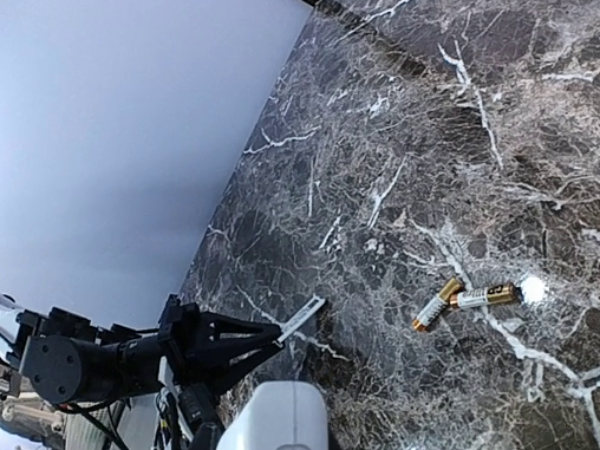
**Which is nearer to the camera, would you say: pixel [47, 347] or pixel [252, 83]?**
pixel [47, 347]

**Give the depth of pixel [460, 272] relative to the camera.**
254 millimetres

**Say the depth of pixel [2, 242].**
673 millimetres

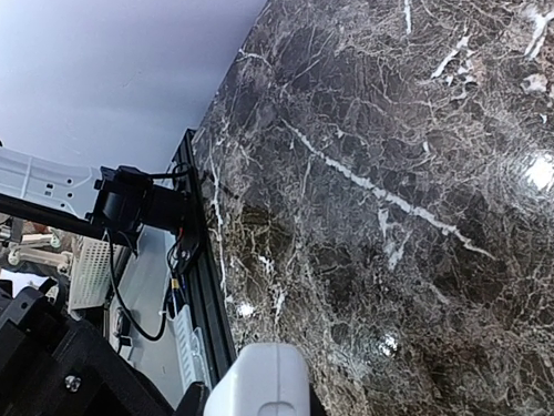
**Which is nearer to the camera, would you say: pixel [198, 291] or pixel [321, 363]?**
pixel [321, 363]

**Give the depth of pixel [98, 379] relative to the camera.**
129 millimetres

**Say the depth of pixel [541, 98].**
166 millimetres

